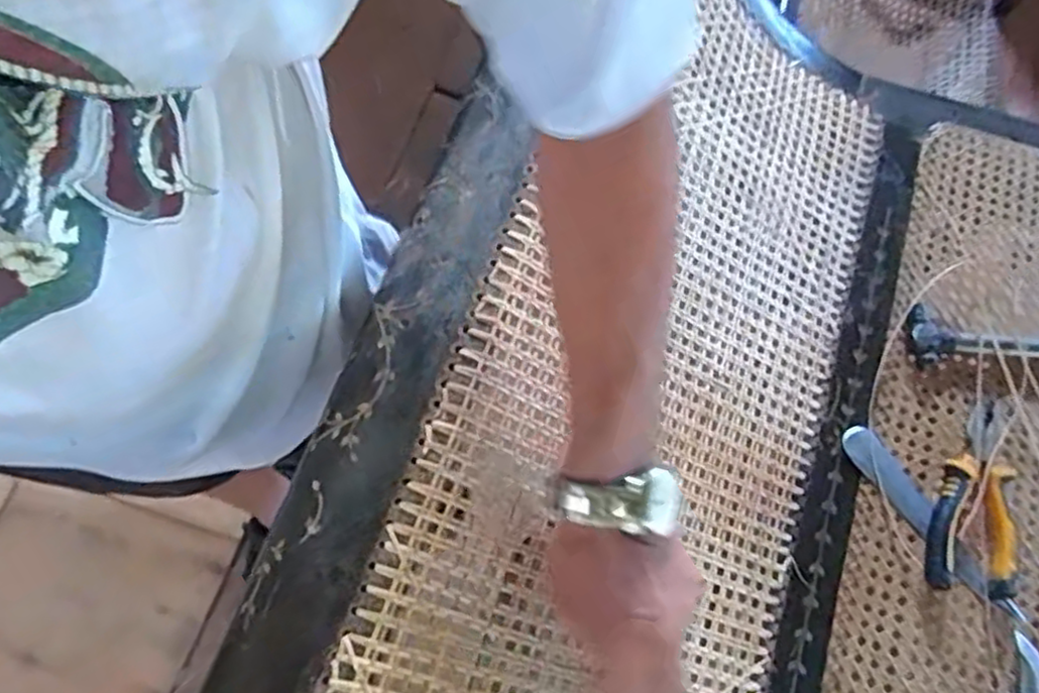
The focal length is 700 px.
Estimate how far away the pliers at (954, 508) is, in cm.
55.2
